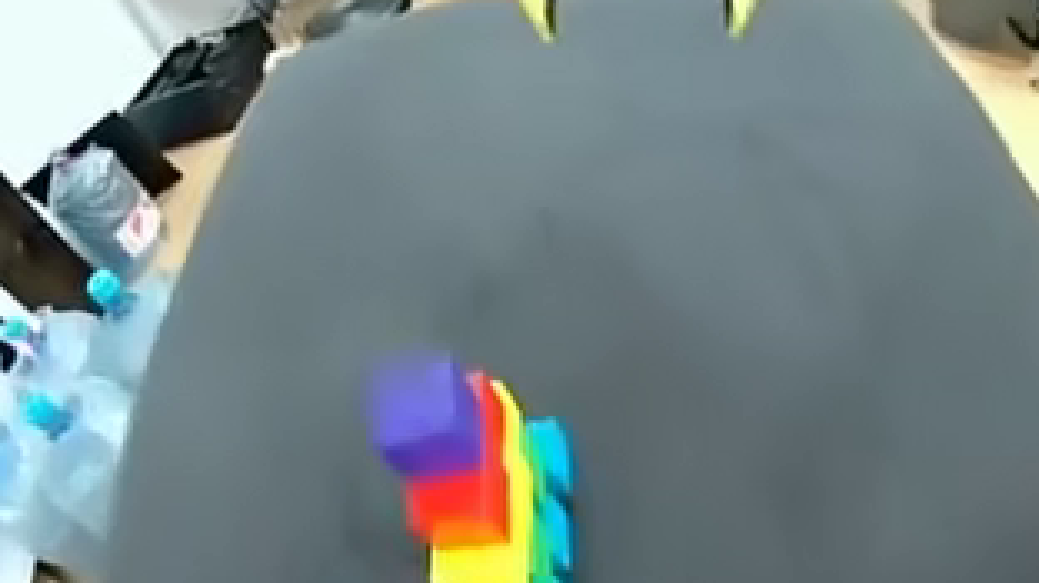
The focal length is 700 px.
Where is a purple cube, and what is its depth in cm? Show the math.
Pixel: (424, 411)
Opposite edges: (424, 358), (424, 478)
Span in pixels = 478 - 358 = 120 px
Real span ≈ 4.2 cm
Depth = focal length * real span / span in pixels = 700 * 4.2 / 120 = 24.5 cm
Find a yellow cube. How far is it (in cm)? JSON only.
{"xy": [484, 578], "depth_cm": 25.9}
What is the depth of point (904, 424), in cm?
33.9
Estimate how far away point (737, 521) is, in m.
0.337
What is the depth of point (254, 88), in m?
2.216
